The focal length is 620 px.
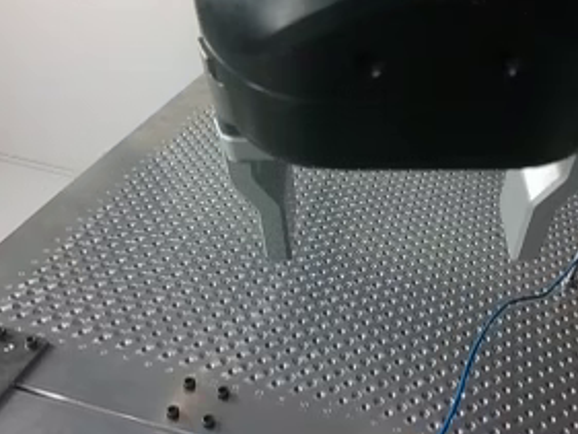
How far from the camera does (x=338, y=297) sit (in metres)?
0.639

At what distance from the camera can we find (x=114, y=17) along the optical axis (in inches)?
65.62

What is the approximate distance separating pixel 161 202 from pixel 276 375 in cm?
29.2

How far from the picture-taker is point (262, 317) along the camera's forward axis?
0.607 meters

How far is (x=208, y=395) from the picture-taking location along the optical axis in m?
0.526

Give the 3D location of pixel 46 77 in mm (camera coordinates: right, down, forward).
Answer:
(-679, -394, 1854)

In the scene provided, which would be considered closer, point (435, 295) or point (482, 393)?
point (482, 393)

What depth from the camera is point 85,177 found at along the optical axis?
0.783 metres

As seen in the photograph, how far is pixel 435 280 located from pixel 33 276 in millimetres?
406

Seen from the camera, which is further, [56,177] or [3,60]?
[56,177]

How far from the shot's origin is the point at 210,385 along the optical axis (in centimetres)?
53.6

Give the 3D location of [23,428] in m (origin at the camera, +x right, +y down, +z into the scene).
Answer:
(-0.199, 0.160, 0.493)

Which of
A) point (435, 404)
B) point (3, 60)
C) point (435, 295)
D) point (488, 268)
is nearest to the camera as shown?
point (435, 404)

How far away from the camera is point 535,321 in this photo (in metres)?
0.627

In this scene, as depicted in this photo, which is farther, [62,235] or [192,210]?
[192,210]

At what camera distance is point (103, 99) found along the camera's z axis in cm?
183.1

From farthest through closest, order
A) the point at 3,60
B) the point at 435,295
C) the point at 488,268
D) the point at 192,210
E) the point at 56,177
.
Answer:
the point at 56,177 > the point at 3,60 > the point at 192,210 > the point at 488,268 > the point at 435,295

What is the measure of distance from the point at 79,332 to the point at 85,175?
0.266 metres

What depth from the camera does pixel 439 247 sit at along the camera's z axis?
72.1 cm

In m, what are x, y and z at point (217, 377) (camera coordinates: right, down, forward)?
(-0.061, 0.138, 0.543)

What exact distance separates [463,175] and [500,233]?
0.138 metres

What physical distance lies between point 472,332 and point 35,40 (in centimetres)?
158.3

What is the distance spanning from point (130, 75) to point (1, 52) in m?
0.398
